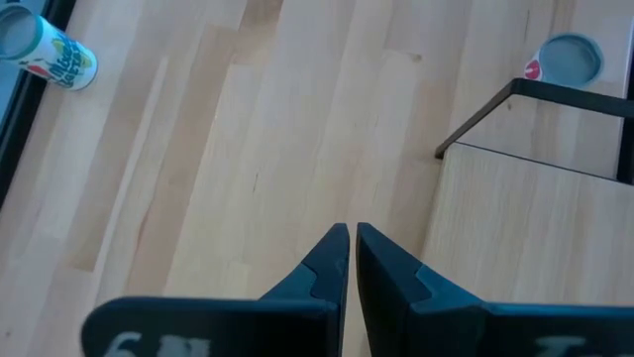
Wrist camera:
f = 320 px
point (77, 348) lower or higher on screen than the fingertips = lower
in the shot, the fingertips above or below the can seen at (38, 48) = below
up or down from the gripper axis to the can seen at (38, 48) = up
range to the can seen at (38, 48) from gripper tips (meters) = 0.434
